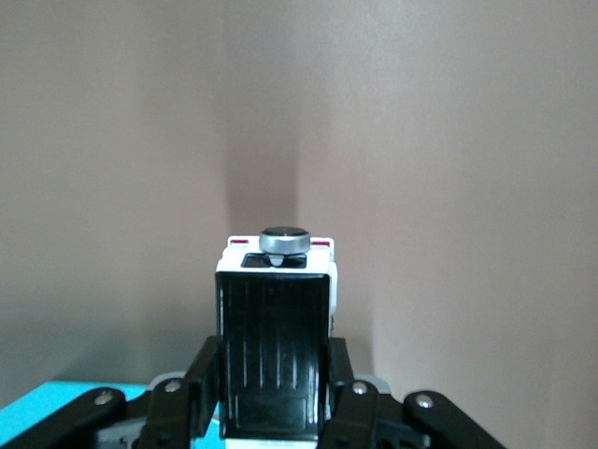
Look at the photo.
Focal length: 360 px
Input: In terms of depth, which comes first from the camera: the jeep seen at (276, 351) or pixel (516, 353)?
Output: the jeep seen at (276, 351)
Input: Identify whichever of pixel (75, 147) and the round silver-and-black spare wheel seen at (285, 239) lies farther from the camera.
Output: pixel (75, 147)
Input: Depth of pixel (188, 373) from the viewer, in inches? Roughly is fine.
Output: ~5 inches
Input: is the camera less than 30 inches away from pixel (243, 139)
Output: yes
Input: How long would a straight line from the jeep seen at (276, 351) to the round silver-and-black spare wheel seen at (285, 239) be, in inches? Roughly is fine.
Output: ~2 inches
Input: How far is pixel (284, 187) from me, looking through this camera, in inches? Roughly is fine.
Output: ~11 inches
